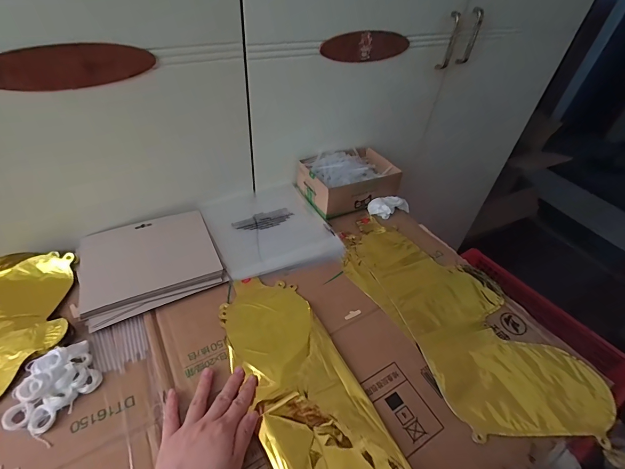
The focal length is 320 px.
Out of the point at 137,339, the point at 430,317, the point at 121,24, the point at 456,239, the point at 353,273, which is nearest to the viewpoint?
the point at 137,339

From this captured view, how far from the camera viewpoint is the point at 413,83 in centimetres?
77.1

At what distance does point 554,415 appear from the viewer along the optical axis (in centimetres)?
40.4

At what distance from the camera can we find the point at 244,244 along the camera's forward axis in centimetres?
75.3

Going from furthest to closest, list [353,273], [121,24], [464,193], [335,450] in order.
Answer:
[464,193] → [121,24] → [353,273] → [335,450]

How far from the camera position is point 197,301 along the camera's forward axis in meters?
0.48

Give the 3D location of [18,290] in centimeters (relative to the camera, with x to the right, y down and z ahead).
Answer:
(-43.1, 8.2, 46.9)

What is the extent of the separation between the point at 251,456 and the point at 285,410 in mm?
56

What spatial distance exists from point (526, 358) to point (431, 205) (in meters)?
0.72

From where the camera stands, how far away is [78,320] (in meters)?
0.44

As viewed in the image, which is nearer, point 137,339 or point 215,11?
point 137,339

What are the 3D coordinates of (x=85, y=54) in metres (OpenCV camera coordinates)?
(-0.281, -0.222, 0.395)

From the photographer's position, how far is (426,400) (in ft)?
1.31

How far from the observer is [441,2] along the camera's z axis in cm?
62.8

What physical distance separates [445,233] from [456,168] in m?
0.27

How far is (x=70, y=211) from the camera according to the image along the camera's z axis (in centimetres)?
58.7

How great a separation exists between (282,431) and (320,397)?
58mm

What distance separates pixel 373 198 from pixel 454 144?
0.53 m

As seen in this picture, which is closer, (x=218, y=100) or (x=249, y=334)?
(x=249, y=334)

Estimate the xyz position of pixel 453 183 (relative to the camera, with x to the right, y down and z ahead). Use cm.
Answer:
(47.9, -17.3, 108.6)

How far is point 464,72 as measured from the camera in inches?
32.75

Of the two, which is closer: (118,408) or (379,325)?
(118,408)

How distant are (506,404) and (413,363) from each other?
126 mm
